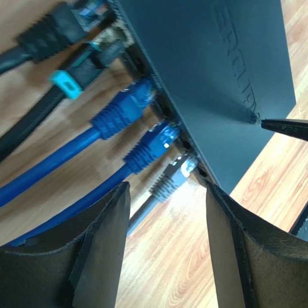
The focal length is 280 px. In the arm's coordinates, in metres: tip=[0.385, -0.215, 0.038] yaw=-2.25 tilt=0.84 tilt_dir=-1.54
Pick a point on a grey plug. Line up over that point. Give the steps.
Grey plug: pixel (173, 181)
Spot straight below the gripper: (138, 175)
Gap right in the image ~ 0.015 m
Gap up in the image ~ -0.002 m
Image right, in the arm's axes = (cos(yaw), sin(yaw)) = (cos(-2.25), sin(-2.25)) = (-0.628, -0.778)
Image up, in the arm's axes = (-sin(yaw), cos(yaw)) = (0.778, -0.628)
Move = gap right * image right + gap up * image up = 0.015 * (-0.628, -0.778) + (-0.002) * (0.778, -0.628) = (-0.011, -0.010) m
Target = tip + move = (0.385, -0.215) + (-0.011, -0.010) = (0.374, -0.225) m
Length of the move = sqrt((-0.011)**2 + (-0.010)**2) = 0.015 m
Lined up before moving (within 0.02 m)? 0.015 < 0.02, so yes
